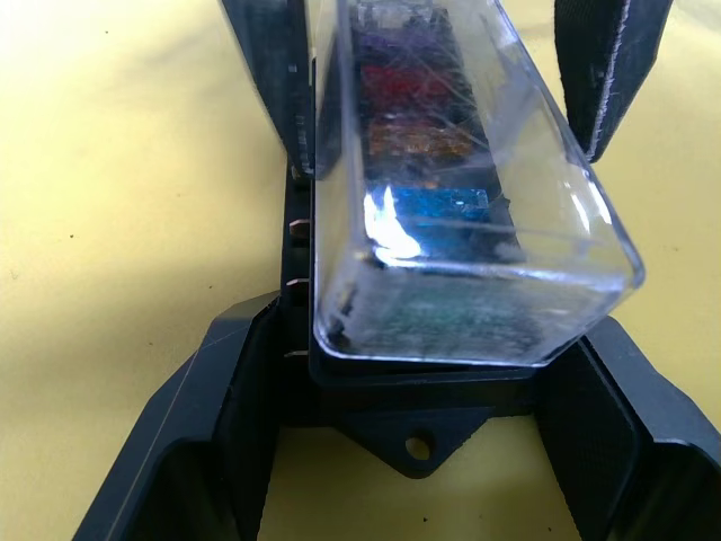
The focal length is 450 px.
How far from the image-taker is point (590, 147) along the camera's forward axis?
8.1 centimetres

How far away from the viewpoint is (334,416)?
0.076 m

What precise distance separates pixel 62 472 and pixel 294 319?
2.04 inches

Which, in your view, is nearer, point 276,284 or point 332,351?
point 332,351

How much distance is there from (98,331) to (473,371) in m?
0.081

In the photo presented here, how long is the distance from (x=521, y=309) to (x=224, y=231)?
0.079 m

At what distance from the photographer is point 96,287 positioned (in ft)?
0.345

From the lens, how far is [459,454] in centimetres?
8.5

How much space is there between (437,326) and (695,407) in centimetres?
3.7

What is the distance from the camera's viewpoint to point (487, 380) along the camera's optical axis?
0.234 feet

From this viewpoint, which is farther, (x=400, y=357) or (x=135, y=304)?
(x=135, y=304)

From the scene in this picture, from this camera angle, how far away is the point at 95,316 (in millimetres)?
101

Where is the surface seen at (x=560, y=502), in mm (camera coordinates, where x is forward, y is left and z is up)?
(81, -37, -43)

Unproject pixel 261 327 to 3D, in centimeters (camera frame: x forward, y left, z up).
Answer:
(7.3, 1.6, -0.9)

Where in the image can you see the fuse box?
(410, 423)

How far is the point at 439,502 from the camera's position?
8.1cm

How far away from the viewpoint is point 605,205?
0.062 m
